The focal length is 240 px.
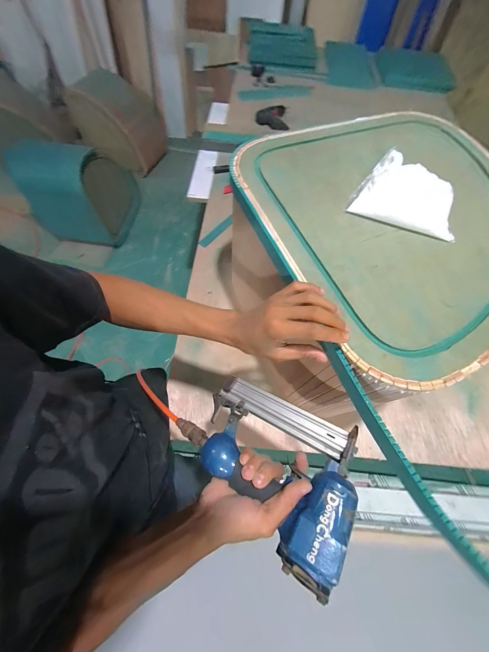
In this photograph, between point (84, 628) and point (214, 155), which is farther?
point (214, 155)

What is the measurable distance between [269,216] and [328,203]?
11.4 centimetres

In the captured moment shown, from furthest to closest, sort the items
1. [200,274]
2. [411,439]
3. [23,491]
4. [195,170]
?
[195,170] > [200,274] > [411,439] > [23,491]

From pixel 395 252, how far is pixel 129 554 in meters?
0.551

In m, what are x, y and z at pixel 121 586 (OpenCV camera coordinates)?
(-0.135, 0.286, 0.268)

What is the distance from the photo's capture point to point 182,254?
1.867 metres

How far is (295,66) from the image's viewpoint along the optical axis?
4.647 ft

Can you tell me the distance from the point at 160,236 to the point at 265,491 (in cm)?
202.3

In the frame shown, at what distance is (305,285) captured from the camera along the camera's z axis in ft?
1.044

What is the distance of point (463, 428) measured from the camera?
0.630 meters

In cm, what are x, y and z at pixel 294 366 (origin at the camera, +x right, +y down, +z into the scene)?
(11.7, 9.5, 56.7)

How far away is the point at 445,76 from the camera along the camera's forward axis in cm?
137.0

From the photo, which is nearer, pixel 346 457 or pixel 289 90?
pixel 346 457

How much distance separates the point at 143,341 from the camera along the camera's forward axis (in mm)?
1540

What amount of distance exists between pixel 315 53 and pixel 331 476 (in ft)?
6.808

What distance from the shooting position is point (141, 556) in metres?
0.281

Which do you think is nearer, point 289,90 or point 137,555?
point 137,555

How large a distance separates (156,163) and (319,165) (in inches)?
88.66

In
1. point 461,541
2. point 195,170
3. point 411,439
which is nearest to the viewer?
point 461,541

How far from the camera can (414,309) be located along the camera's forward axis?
35.2 centimetres

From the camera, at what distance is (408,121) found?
544mm

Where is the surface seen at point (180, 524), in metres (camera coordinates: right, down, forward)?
(-0.076, 0.237, 0.291)

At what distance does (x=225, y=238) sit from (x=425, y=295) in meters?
0.653
